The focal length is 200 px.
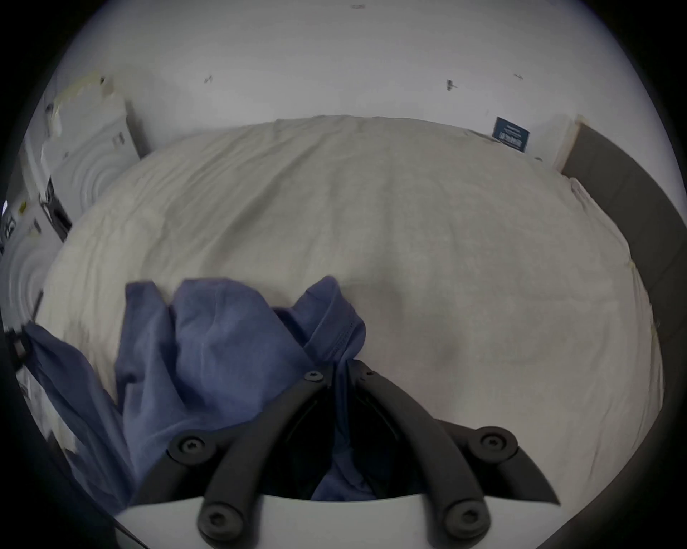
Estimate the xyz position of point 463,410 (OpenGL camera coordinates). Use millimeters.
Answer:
(79, -90, -100)

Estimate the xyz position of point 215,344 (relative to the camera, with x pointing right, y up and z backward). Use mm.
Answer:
(-83, -45, -110)

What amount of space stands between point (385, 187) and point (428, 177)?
8.2cm

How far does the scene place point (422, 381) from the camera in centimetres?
11.5

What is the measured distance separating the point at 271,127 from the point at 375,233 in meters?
0.565

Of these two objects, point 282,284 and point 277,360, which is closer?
point 277,360

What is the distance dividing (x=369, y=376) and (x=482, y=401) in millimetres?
96

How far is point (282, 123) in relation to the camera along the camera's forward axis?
20.54 inches

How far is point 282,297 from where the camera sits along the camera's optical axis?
153 mm

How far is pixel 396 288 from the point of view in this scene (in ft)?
0.509

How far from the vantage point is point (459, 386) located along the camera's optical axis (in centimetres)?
11.0

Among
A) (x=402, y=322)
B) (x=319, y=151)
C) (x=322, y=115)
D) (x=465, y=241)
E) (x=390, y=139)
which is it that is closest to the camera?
(x=402, y=322)

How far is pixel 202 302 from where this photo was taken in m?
0.130

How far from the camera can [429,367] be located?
0.393ft

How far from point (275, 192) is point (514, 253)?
0.296 meters

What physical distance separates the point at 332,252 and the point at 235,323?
0.325 ft

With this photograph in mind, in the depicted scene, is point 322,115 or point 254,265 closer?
point 254,265

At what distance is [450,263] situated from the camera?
0.550ft

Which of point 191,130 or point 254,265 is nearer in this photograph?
point 254,265

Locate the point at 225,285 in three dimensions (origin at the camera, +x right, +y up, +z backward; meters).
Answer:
(-0.088, -0.008, -0.135)

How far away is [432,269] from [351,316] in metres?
0.085

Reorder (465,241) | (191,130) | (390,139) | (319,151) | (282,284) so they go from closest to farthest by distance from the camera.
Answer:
(282,284), (465,241), (319,151), (390,139), (191,130)

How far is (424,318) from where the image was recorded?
0.459 ft
